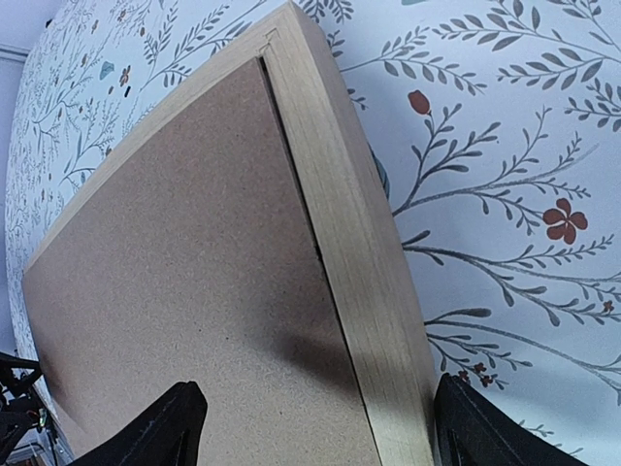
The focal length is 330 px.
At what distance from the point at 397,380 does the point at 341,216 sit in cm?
5.2

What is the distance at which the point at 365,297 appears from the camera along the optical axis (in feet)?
0.311

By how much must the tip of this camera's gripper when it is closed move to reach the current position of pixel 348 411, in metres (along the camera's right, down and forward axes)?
(0.011, 0.007, 0.005)

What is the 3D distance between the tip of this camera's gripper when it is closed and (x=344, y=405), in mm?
12

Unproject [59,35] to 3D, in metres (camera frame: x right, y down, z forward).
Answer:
(-0.377, -0.291, 0.332)

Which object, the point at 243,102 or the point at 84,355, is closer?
the point at 243,102

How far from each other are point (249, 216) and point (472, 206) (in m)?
0.075

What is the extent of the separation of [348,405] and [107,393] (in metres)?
0.191

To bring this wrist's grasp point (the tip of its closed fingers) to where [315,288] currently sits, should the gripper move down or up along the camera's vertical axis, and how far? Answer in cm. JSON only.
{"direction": "up", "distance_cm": 3.4}

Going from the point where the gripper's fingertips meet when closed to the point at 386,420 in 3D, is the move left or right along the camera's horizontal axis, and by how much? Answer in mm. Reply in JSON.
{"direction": "right", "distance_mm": 22}

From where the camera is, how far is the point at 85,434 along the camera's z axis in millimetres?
233

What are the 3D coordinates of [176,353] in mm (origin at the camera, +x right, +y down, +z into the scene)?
(-64, 57, 139)

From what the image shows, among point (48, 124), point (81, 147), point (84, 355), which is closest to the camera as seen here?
point (84, 355)

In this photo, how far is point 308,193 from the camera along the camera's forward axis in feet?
0.334

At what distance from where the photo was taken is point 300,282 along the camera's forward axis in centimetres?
10.5

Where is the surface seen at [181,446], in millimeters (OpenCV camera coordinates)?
(-39, 64, 79)

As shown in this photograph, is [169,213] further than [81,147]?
No

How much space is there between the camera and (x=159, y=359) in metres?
0.146

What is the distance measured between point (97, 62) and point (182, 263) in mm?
250

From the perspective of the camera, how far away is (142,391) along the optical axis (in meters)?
0.159

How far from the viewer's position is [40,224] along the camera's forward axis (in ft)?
1.069

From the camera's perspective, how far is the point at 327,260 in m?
0.100

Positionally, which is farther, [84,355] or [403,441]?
[84,355]

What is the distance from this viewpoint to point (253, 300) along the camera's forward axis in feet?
0.374

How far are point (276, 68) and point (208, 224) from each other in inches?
2.46

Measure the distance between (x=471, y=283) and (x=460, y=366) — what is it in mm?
30

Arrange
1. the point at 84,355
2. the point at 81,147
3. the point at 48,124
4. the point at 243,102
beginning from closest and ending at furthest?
the point at 243,102, the point at 84,355, the point at 81,147, the point at 48,124
